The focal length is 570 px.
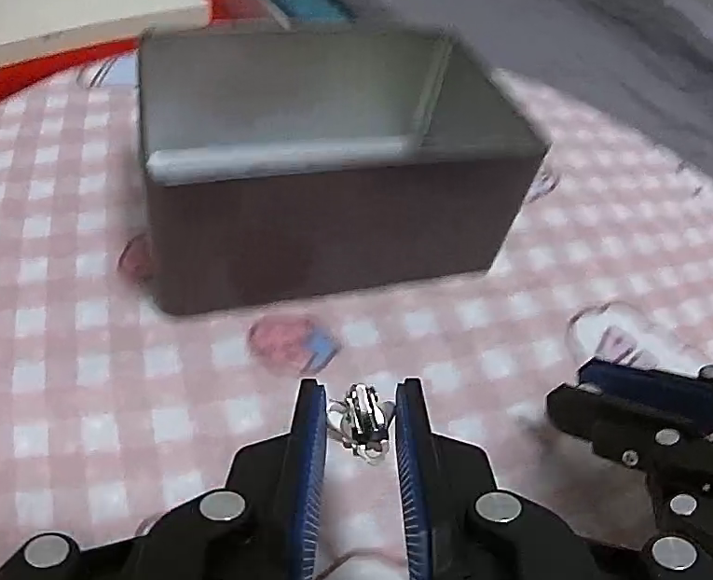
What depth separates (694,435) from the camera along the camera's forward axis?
0.145 m

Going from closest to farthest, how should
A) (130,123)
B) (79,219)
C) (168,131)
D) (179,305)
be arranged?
1. (179,305)
2. (79,219)
3. (168,131)
4. (130,123)

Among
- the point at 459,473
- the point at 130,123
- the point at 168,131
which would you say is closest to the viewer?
the point at 459,473

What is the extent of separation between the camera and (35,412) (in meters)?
0.166

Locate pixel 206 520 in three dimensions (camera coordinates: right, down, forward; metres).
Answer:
(-0.021, 0.033, 0.076)

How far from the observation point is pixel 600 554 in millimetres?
72

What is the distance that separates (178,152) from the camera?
0.252m

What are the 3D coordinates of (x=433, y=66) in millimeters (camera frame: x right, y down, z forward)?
(37, -106, 258)

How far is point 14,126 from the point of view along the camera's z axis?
0.819 feet

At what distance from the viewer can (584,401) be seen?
0.173 meters

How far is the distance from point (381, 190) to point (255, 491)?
0.390ft

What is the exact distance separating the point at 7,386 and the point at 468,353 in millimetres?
167

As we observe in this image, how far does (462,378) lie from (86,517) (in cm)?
13.7

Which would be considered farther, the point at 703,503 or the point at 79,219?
the point at 79,219

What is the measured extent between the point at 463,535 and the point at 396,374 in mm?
128

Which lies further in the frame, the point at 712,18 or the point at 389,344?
the point at 712,18

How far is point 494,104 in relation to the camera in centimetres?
22.5

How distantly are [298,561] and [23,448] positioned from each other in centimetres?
12.9

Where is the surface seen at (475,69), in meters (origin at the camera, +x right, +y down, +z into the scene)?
(0.052, -0.095, 0.234)

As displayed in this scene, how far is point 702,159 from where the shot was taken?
2.507 ft

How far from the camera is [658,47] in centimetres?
102.8

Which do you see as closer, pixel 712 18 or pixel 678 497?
pixel 678 497

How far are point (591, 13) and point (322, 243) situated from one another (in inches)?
45.55
